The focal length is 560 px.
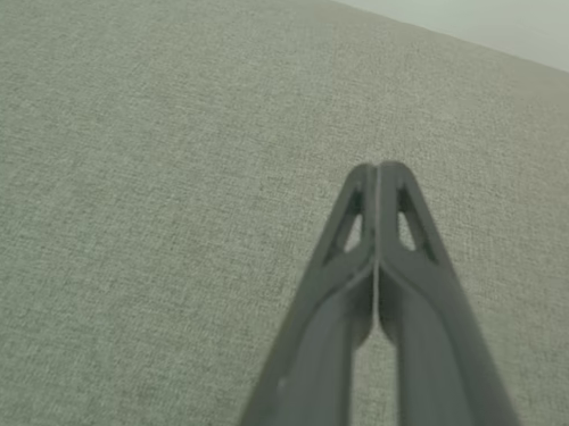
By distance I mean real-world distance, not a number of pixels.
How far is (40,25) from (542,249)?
1.009ft

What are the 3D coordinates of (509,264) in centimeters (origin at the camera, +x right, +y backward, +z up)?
(10.5, -25.0, -2.4)

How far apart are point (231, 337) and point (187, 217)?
0.059 m

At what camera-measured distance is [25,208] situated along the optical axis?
0.235m

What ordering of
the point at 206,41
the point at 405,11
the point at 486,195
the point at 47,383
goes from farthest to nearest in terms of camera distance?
the point at 405,11, the point at 206,41, the point at 486,195, the point at 47,383

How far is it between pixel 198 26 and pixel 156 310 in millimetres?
220

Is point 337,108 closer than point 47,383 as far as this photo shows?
No

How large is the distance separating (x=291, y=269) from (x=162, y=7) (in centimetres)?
23.9

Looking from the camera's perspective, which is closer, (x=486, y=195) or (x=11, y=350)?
(x=11, y=350)

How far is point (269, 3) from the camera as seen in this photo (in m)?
0.428

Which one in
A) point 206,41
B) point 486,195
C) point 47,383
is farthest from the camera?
point 206,41

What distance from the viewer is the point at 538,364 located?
0.218 meters

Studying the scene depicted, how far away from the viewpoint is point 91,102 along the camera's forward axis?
28.8 cm

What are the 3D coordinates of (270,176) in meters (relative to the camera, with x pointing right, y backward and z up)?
(-0.006, -0.266, 0.018)

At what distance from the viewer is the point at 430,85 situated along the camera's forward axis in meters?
0.363

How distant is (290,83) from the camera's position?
0.329 metres

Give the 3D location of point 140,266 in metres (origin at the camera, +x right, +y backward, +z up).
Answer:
(-0.054, -0.224, -0.020)

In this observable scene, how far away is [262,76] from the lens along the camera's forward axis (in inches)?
12.97

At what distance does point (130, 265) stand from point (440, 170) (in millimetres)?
162

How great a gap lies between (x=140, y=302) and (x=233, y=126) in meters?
0.110

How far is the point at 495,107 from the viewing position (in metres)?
0.358

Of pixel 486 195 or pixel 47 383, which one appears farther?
pixel 486 195

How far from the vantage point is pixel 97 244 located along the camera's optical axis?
0.747 ft
